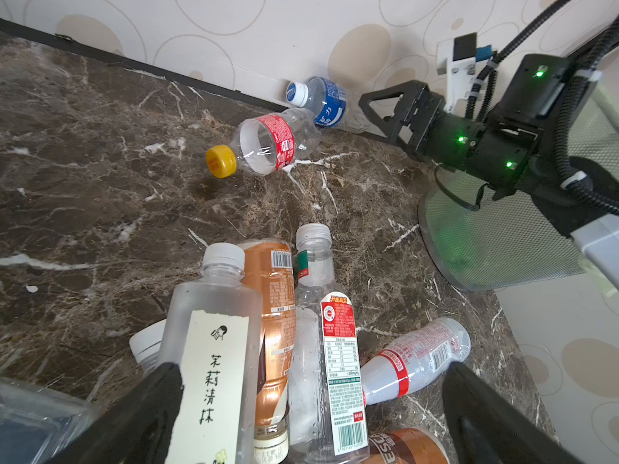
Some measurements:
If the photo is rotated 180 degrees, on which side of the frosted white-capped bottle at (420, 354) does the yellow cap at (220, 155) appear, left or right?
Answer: right
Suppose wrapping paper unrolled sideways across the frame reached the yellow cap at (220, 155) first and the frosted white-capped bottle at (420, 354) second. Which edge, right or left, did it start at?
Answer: left
